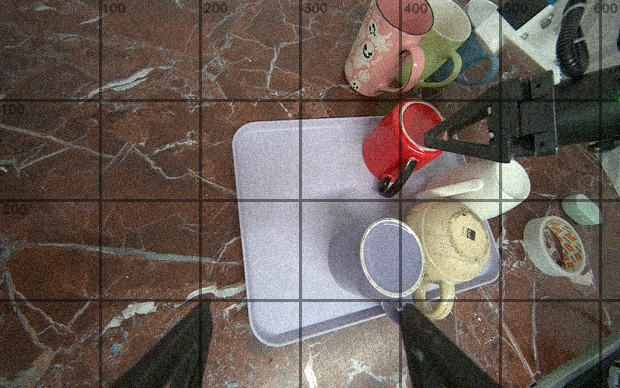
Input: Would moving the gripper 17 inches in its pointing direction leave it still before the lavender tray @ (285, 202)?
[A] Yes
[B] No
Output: B
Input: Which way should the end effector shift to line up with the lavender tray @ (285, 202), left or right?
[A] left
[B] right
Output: A
